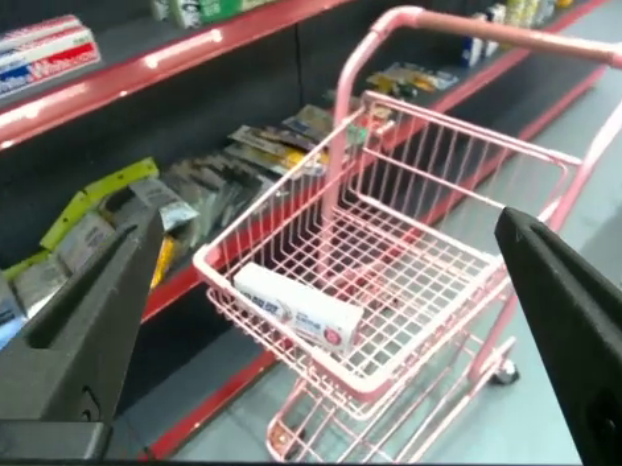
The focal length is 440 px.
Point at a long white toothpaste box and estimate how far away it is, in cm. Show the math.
Location: (320, 317)
Edges: (234, 283), (356, 333)
Size in pixels = √((356 - 234)² + (333 - 283)²) = 132 px
True size ≈ 19.4 cm
Distance = focal length × true size / size in pixels = 440 × 19.4 / 132 = 64.7 cm
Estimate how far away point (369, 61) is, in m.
1.371
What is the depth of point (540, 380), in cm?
120.4
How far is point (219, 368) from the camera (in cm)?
117.2
